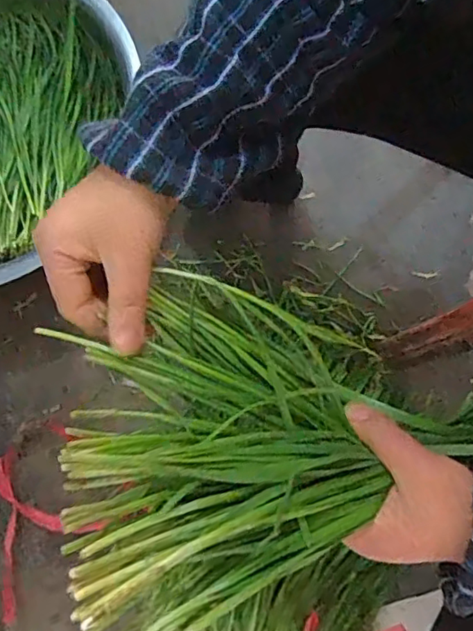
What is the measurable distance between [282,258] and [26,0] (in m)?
0.570

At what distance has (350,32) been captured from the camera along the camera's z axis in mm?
309

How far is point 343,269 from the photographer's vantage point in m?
0.832

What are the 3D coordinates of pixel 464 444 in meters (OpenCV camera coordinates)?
(0.133, 0.073, 0.331)

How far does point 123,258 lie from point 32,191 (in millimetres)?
512

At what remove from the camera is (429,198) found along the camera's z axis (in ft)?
2.756

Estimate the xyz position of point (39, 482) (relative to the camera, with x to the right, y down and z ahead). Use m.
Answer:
(-0.267, 0.220, 0.783)

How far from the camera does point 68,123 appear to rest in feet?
2.470

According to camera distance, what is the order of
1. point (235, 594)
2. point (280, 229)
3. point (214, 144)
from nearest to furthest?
point (235, 594) → point (214, 144) → point (280, 229)

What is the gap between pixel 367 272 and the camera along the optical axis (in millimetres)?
834

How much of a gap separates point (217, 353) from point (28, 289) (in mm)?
548

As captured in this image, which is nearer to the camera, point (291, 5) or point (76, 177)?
point (291, 5)

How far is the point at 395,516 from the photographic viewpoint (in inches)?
12.75

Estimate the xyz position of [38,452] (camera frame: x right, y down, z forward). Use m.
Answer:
(-0.265, 0.178, 0.769)

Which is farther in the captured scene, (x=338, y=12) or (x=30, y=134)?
(x=30, y=134)

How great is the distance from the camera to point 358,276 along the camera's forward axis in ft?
2.732

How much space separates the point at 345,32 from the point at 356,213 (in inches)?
21.27

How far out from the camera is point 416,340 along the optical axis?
2.347 feet

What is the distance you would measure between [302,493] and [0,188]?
0.626 metres

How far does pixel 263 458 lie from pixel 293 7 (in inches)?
9.86

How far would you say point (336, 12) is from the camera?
296 mm

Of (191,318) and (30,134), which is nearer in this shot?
(191,318)

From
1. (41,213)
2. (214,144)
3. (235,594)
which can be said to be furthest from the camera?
(41,213)
